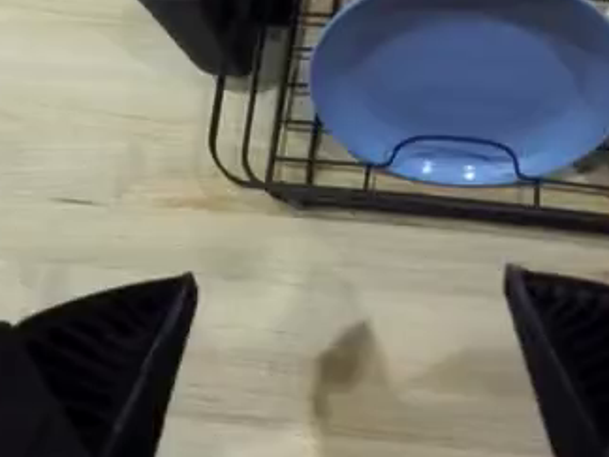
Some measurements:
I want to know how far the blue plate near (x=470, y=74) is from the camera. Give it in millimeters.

386mm

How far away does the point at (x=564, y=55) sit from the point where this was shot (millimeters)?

361mm

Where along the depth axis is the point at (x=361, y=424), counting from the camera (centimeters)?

42.8cm

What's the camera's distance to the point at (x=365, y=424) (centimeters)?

42.8cm

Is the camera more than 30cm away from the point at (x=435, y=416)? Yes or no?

Yes

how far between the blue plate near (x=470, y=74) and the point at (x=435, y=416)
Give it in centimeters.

20.9cm

